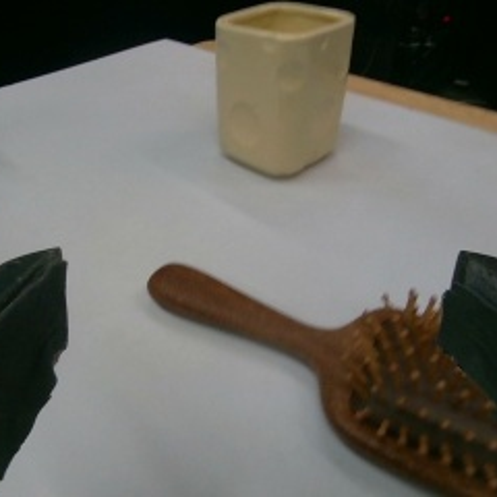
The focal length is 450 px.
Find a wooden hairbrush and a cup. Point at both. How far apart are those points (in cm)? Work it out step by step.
Wooden hairbrush: at (408, 411), depth ≈ 17.7 cm
Cup: at (284, 40), depth ≈ 28.9 cm
Gap in the image plane ≈ 20.1 cm
Depth gap = 28.9 − 17.7 = 11.2 cm
Distance = √(gap in the image plane² + depth gap²) = √(20.1² + 11.2²) = 23.0 cm
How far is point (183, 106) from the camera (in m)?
0.484
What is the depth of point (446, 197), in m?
0.334
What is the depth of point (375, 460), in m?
0.181
